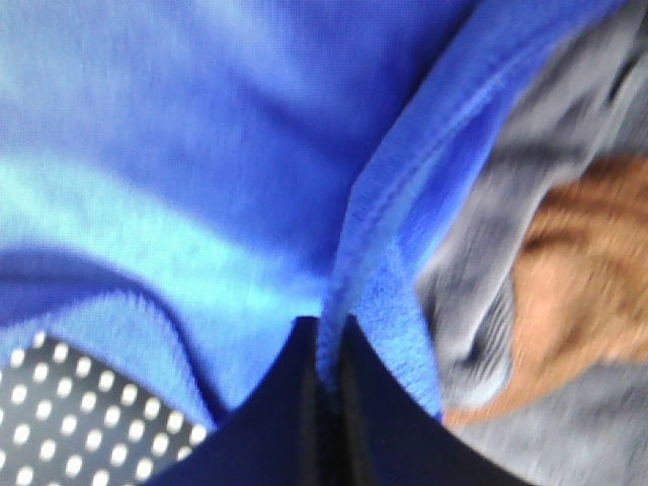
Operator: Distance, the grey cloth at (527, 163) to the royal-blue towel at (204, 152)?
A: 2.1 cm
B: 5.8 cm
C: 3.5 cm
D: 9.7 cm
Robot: D: 9.7 cm
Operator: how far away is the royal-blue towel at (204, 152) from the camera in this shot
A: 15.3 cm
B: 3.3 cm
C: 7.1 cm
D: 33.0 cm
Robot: A: 15.3 cm
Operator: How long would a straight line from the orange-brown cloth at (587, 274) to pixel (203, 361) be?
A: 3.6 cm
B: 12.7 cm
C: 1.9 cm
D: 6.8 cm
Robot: B: 12.7 cm
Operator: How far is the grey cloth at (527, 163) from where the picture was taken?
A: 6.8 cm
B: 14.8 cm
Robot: B: 14.8 cm
